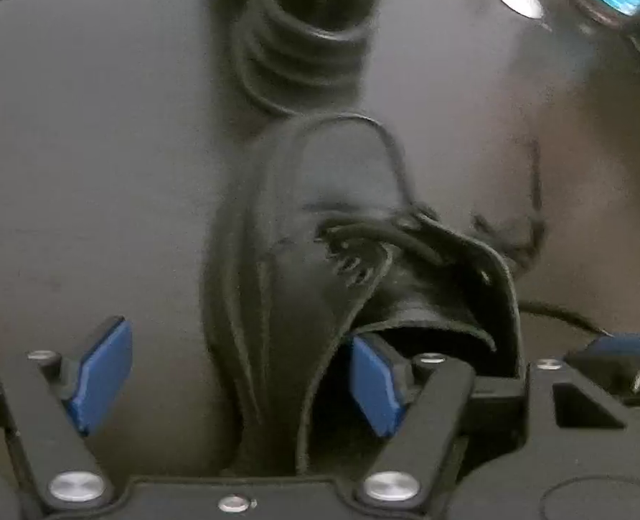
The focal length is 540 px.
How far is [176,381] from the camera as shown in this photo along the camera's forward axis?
24.3 cm

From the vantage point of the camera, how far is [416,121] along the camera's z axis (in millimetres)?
355

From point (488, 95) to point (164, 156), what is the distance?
0.254m

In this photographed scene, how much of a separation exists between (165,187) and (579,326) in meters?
0.276

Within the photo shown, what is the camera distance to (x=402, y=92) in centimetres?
36.4

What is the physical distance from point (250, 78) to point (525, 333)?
0.231 meters

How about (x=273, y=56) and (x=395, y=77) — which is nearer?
(x=273, y=56)

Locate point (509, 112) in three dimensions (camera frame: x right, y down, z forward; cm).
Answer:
(15.1, -11.0, 39.1)

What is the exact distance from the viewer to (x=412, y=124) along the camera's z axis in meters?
0.353

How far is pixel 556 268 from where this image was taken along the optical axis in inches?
13.44

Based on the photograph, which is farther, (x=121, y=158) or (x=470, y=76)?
(x=470, y=76)

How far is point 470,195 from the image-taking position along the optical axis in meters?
0.343

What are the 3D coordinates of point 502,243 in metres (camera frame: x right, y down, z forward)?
(0.119, -0.009, 0.335)

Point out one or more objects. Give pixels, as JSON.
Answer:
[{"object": "black leather shoe", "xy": [306, 223]}]

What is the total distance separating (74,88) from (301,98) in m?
0.139

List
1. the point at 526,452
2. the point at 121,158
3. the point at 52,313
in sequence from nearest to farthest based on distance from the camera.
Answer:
the point at 526,452 → the point at 52,313 → the point at 121,158

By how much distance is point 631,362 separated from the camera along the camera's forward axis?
0.204m

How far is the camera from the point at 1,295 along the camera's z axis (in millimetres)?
230
